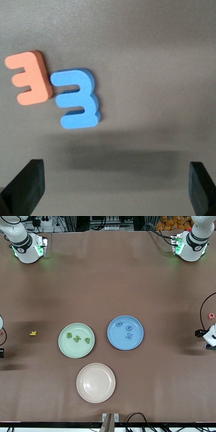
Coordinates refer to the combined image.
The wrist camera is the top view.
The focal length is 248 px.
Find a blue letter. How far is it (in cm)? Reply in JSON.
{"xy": [76, 100], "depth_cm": 15.0}
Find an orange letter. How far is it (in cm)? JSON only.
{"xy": [29, 77], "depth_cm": 14.9}
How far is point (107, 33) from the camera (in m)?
0.145
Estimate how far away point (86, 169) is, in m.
0.170
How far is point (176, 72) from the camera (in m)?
0.147
